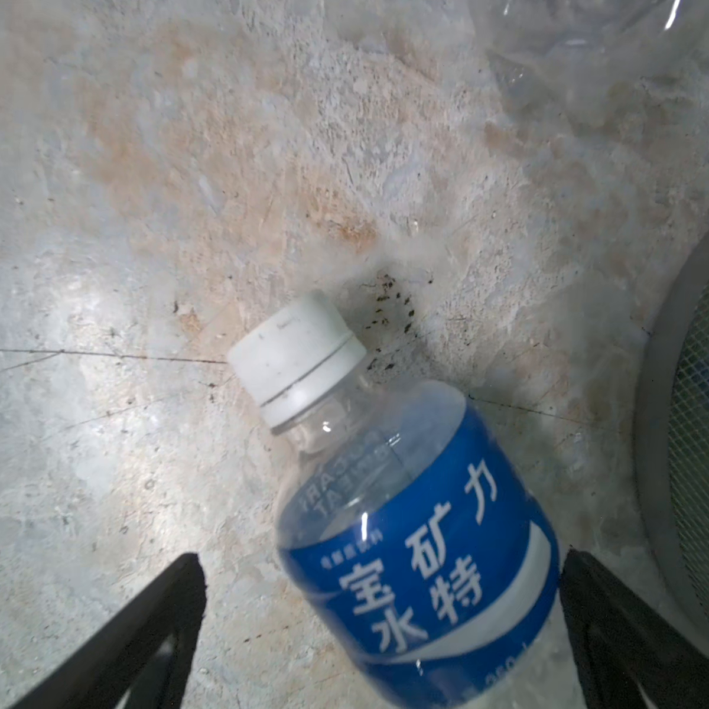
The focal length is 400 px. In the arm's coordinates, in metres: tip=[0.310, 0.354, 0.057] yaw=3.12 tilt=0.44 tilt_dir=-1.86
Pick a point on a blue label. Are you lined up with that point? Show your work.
Blue label: pixel (411, 528)
Spot straight below the gripper: (374, 576)
Gap right in the picture ≈ 0.006 m
Gap up in the picture ≈ 0.018 m
Picture right, in the arm's axes = (cos(yaw), sin(yaw)) = (cos(3.12), sin(3.12)) = (-1.000, 0.022)
Picture up, in the arm's axes = (-sin(yaw), cos(yaw)) = (-0.022, -1.000)
Move = gap right × picture right + gap up × picture up = 0.006 × (-1.000, 0.022) + 0.018 × (-0.022, -1.000) = (-0.006, -0.018) m
Target = tip + move = (0.310, 0.354) + (-0.006, -0.018) = (0.304, 0.336) m
Length of the move = √((-0.006)² + (-0.018)²) = 0.019 m
Lined up (within 0.02 m)? 0.019 < 0.02, so yes
